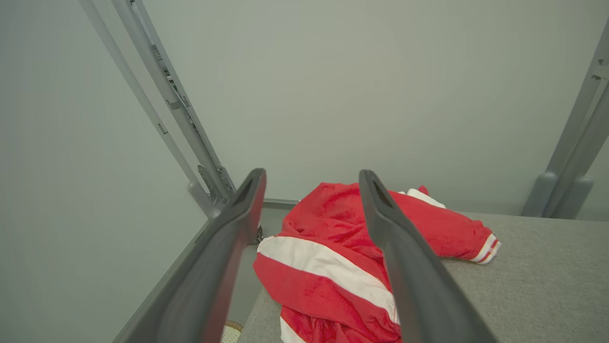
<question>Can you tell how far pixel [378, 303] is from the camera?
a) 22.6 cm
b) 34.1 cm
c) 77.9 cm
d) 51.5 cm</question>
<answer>a</answer>
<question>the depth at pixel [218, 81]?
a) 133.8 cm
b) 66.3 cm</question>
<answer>b</answer>
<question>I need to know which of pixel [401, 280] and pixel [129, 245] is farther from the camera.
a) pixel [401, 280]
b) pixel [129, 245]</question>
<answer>b</answer>
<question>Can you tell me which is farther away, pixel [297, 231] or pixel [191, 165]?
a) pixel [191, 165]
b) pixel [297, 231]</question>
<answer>a</answer>
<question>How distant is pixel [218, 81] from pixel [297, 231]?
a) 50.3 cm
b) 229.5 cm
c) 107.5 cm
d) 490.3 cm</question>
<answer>a</answer>
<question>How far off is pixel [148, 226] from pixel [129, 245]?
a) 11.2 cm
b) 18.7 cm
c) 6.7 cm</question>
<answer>c</answer>
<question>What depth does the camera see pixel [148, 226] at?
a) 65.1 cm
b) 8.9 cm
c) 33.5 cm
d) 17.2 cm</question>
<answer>a</answer>
